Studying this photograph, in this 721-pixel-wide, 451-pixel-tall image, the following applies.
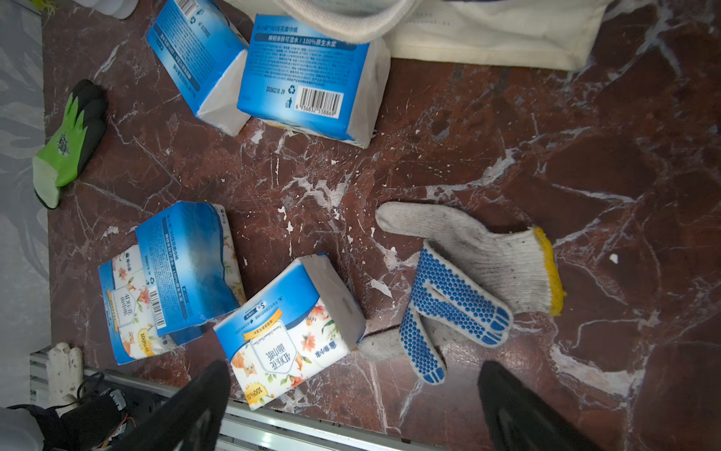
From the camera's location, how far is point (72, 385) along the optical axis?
1.573 ft

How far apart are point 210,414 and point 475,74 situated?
12.02 inches

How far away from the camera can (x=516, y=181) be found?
23.6cm

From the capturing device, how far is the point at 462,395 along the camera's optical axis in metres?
0.252

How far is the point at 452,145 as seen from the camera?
255 millimetres

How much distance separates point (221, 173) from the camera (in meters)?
0.361

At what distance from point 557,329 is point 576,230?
83mm

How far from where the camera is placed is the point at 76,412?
387mm

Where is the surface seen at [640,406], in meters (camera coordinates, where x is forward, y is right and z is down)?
(0.206, 0.236, 0.136)

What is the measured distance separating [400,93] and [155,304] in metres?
0.363

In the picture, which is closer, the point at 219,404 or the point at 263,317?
the point at 219,404

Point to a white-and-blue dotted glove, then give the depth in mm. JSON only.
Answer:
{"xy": [468, 270], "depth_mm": 238}

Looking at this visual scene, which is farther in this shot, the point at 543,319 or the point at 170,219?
the point at 170,219

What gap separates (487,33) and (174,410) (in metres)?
0.297

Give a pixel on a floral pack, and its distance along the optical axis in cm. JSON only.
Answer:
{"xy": [293, 331], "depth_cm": 23.4}

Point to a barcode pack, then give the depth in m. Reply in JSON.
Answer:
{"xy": [308, 78], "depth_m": 0.228}

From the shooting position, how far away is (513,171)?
237mm

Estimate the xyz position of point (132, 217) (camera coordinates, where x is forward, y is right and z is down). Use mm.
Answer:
(430, -372, -15)

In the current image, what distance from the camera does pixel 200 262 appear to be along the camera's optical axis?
0.961 ft

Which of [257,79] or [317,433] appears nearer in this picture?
[257,79]
